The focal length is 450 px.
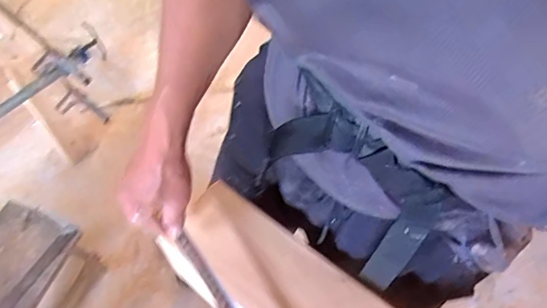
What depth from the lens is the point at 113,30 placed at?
1.715 meters

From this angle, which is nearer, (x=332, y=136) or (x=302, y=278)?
(x=332, y=136)

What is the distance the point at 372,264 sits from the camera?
477 mm

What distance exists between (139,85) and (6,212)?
2.399 ft

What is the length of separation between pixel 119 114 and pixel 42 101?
36.9 centimetres

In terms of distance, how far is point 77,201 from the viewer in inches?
53.84

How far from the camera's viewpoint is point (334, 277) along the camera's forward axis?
518 mm

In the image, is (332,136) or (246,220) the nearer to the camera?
(332,136)

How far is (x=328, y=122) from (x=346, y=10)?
0.113 m

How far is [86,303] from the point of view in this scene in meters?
1.203

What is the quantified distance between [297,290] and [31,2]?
5.981ft

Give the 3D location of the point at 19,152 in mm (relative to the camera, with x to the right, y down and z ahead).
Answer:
(-883, -4, 1519)

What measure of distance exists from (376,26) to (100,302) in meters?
1.219

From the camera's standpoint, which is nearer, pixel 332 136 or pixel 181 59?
pixel 332 136

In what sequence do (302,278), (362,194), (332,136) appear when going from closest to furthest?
(332,136)
(362,194)
(302,278)

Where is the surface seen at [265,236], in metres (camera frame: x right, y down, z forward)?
(-0.011, 0.104, 0.561)

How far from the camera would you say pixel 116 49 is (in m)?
1.693

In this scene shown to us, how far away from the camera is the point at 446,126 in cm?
29.4

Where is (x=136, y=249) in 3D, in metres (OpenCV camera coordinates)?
(-0.420, 0.294, 1.338)

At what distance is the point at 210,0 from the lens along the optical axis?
0.422m

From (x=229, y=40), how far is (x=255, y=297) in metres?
0.286

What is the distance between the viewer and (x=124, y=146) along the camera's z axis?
1554mm

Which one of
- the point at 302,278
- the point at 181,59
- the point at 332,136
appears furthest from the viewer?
the point at 302,278
